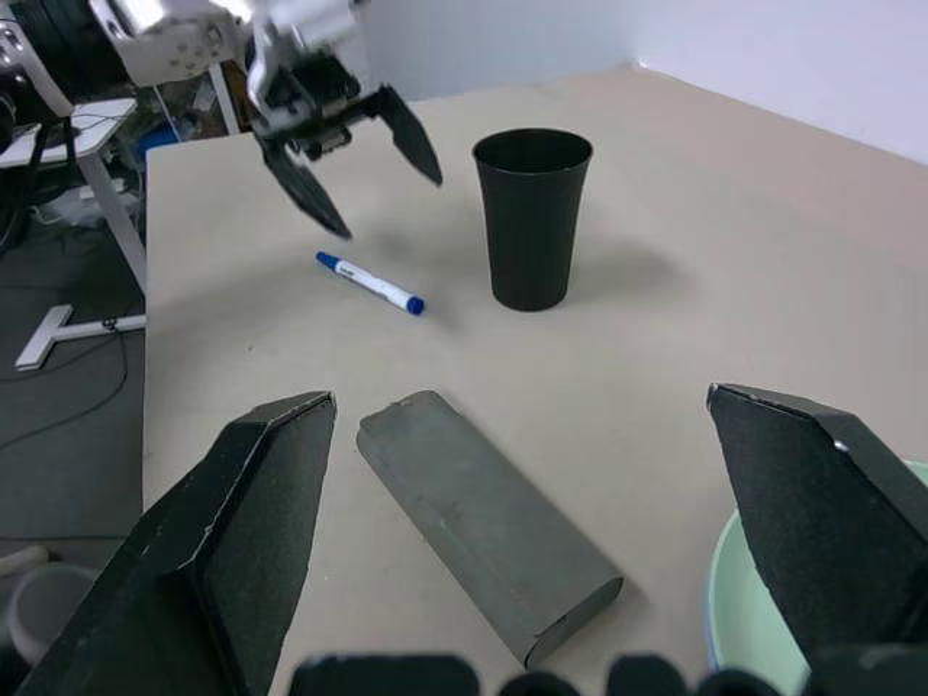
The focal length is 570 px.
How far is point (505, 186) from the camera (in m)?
0.348
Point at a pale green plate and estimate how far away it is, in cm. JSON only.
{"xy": [748, 637], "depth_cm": 21.4}
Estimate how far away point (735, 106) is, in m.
0.687
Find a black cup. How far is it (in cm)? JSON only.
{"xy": [529, 276], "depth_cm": 38.5}
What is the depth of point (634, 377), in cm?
34.5
